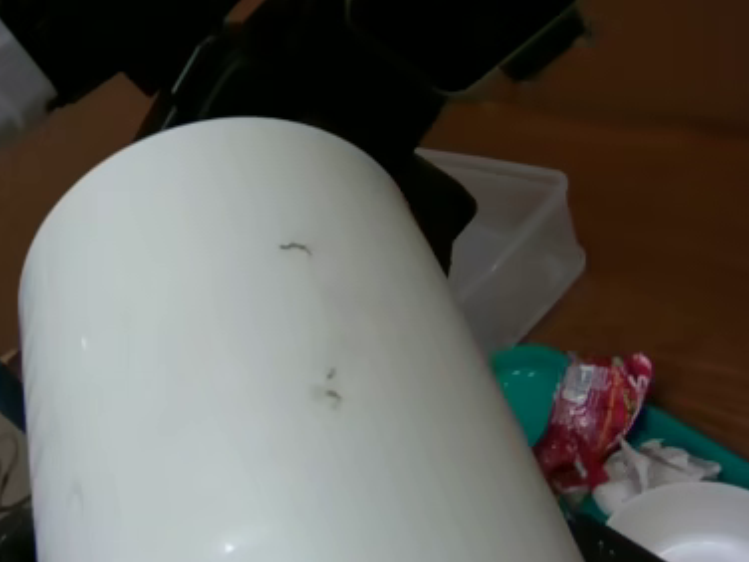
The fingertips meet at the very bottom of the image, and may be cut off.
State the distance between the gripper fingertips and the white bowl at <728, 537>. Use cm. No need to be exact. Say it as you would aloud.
thirty-eight centimetres
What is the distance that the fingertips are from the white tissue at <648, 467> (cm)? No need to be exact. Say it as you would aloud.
forty centimetres
